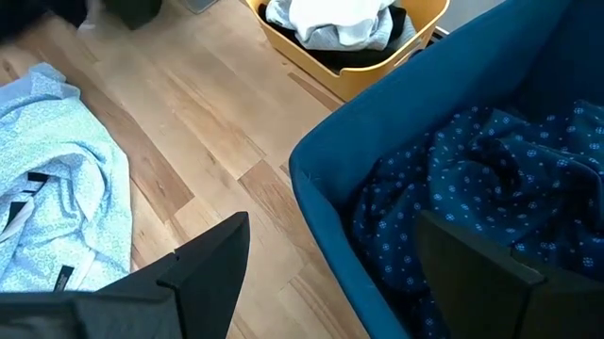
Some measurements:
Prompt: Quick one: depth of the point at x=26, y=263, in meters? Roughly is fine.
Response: 0.28 meters

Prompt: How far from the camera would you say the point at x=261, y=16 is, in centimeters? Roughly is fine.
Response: 36 centimeters

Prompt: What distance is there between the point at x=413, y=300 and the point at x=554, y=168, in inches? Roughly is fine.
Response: 5 inches

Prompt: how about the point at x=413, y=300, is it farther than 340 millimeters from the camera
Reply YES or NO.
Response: NO

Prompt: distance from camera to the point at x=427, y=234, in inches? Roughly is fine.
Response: 4 inches

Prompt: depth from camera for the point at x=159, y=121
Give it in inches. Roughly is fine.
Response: 15 inches

